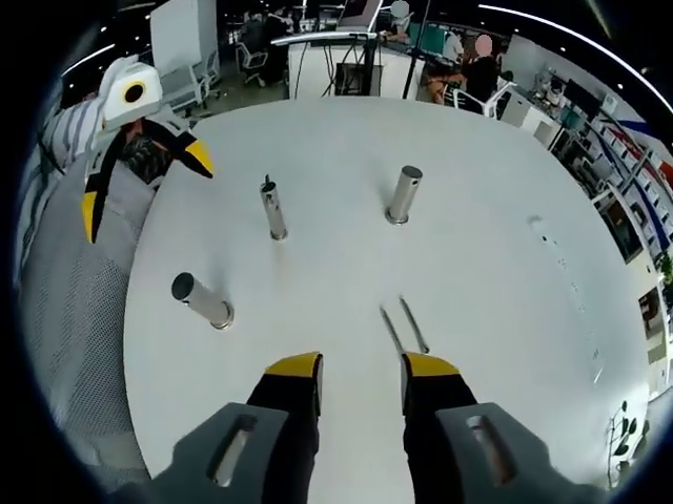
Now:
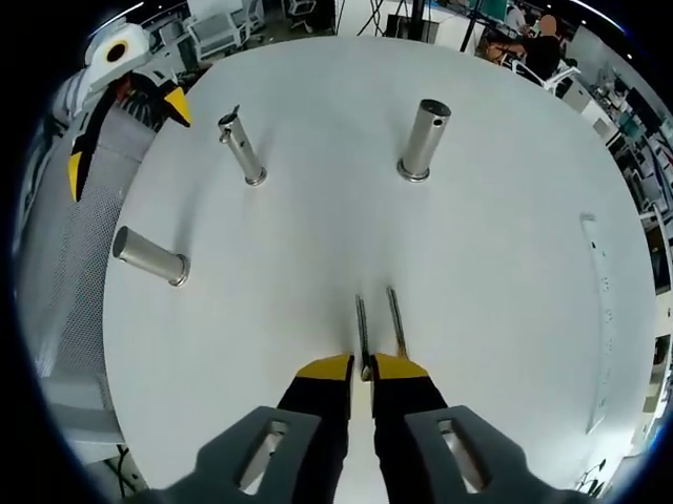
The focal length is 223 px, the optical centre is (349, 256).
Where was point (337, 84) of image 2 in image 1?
[323, 149]
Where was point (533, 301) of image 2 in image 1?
[506, 292]
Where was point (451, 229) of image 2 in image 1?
[433, 254]
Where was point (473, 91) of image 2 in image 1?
[431, 138]
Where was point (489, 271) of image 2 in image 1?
[467, 278]
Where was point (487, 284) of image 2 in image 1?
[467, 287]
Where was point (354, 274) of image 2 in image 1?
[374, 297]
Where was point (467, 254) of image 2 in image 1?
[448, 269]
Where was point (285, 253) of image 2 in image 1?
[318, 290]
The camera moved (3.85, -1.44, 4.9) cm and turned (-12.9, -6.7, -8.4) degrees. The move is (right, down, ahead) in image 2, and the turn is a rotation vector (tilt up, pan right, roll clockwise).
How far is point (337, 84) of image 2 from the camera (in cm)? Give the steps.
Same point in image 1: (323, 149)
Lens distortion: too large to triangulate
Depth ≈ 21.4 cm
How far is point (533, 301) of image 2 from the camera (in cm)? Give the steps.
Same point in image 1: (506, 292)
Lens distortion: too large to triangulate
Depth ≈ 13.6 cm
